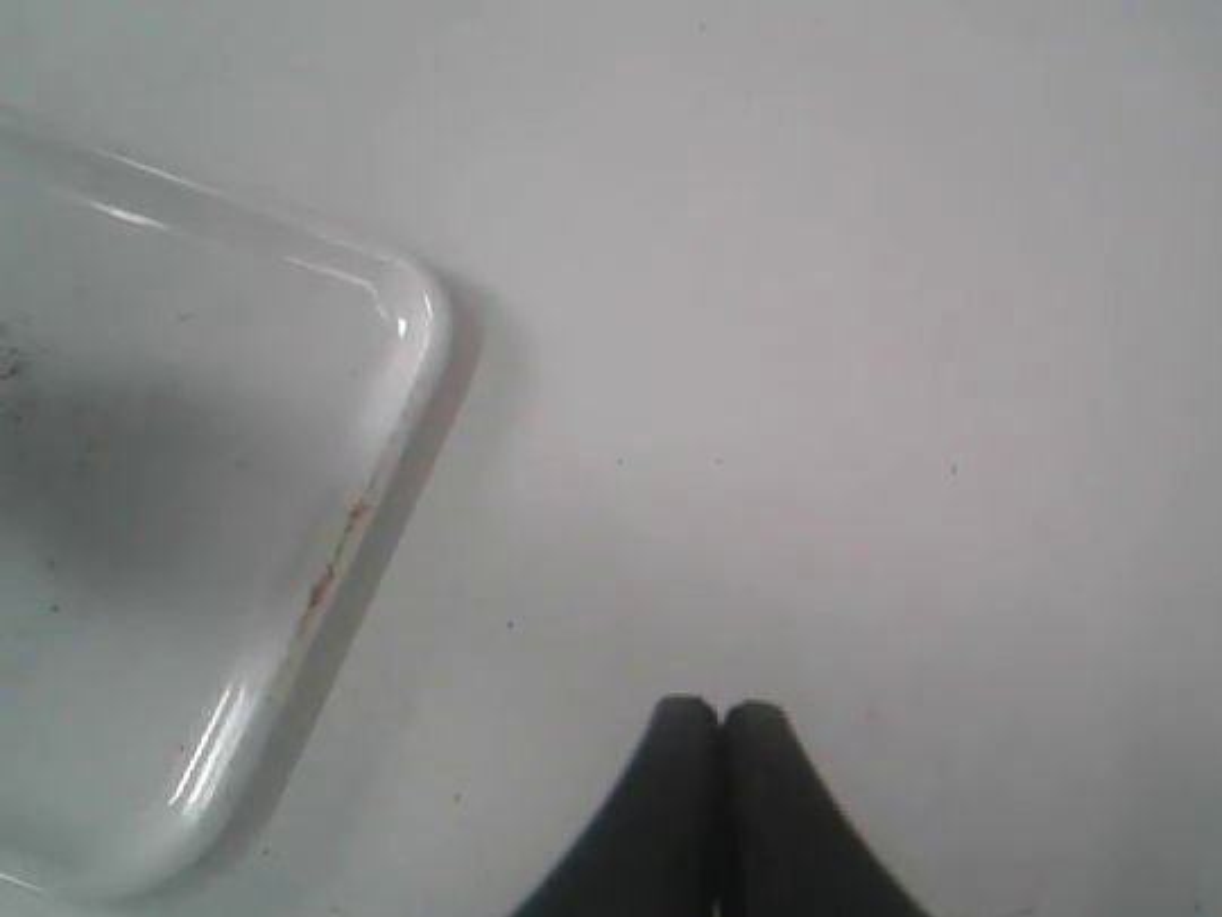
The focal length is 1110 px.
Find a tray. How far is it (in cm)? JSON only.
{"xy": [218, 363], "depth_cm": 32.5}
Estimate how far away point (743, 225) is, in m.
0.366
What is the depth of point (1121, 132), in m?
0.399
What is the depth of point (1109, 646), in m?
0.332
